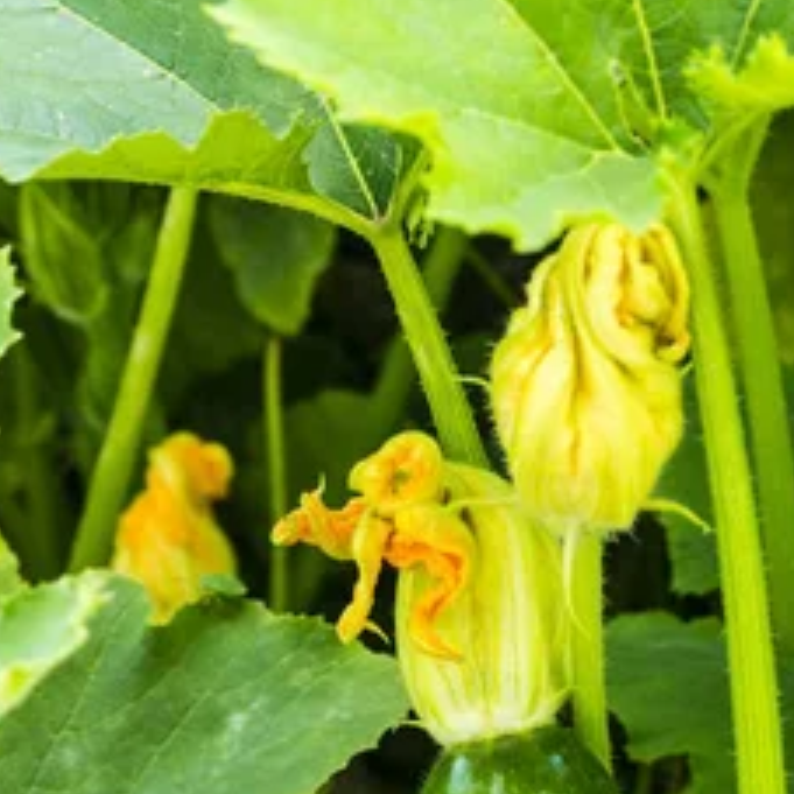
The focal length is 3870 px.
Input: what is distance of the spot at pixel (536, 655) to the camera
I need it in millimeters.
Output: 1136 mm
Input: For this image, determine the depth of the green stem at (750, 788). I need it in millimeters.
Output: 1125 mm
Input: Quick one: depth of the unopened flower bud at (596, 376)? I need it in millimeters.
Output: 1083 mm
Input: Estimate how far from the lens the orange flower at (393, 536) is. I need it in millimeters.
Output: 1127 mm
